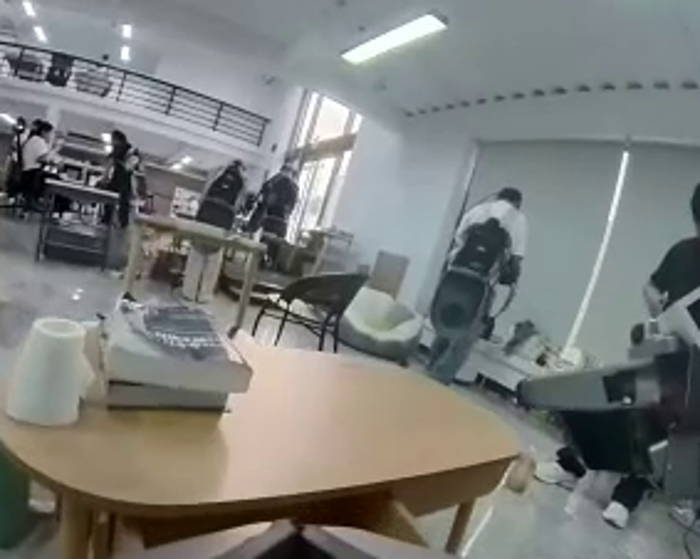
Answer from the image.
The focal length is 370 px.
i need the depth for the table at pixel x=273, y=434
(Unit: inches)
17.7
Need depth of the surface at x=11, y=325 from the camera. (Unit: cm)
139.6
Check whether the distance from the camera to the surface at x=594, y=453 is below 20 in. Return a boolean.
true
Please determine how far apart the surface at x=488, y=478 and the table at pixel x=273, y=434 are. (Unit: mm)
450
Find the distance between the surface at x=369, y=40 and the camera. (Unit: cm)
296.5
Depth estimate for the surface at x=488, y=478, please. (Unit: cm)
63.8
